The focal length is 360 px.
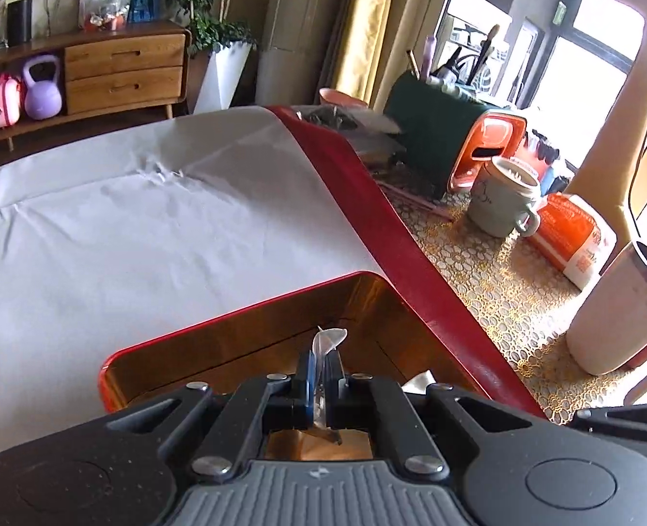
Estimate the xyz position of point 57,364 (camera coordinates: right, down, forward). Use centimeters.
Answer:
(-18.2, 6.9, 19.2)

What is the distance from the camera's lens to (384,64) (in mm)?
1444

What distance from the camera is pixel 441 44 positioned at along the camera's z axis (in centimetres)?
143.2

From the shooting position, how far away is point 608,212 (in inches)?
29.82

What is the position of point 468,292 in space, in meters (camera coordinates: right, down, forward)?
(0.147, 0.029, 0.349)

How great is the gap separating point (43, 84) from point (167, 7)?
65.8cm

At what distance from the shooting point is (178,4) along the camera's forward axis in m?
1.208

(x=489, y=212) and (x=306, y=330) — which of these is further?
(x=489, y=212)

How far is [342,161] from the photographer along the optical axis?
14.51 inches

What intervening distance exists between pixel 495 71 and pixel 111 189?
2.281m

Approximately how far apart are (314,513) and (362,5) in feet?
5.212

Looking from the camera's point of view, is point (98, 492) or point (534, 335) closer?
point (98, 492)

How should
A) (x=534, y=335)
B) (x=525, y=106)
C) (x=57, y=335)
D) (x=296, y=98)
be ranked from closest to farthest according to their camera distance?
(x=57, y=335) < (x=534, y=335) < (x=296, y=98) < (x=525, y=106)

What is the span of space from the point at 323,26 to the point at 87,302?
5.158ft

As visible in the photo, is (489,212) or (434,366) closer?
(434,366)

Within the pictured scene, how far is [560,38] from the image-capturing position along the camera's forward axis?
6.263ft

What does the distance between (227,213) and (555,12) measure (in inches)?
115.78

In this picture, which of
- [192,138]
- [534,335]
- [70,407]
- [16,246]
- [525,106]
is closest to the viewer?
[70,407]

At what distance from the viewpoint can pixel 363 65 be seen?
139.9 cm

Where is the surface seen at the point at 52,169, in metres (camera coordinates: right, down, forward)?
(-0.327, -0.115, 0.338)

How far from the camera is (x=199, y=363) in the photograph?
20.1 cm

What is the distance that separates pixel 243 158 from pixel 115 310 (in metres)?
0.216

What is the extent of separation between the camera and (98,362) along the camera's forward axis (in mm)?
205
